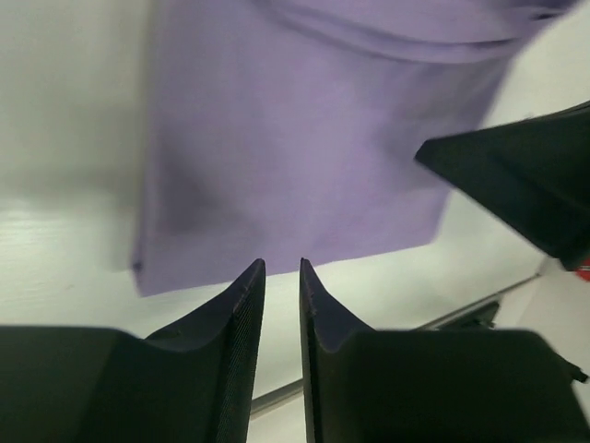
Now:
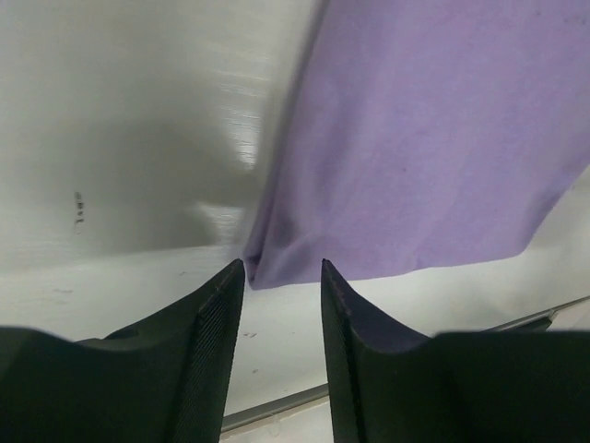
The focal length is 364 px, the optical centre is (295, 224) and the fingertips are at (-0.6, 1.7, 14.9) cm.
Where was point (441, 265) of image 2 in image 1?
[351, 256]
